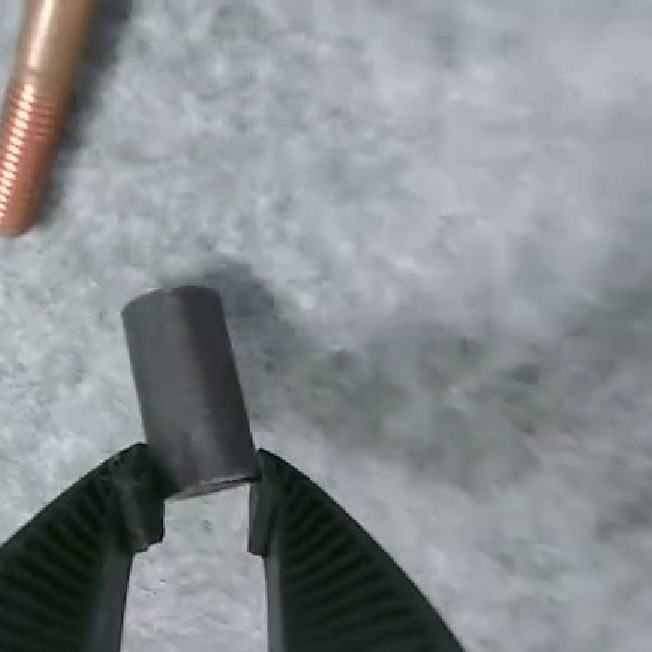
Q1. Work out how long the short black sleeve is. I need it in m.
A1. 0.035 meters

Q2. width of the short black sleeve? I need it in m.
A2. 0.018 meters

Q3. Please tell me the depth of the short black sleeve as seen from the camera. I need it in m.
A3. 0.113 meters

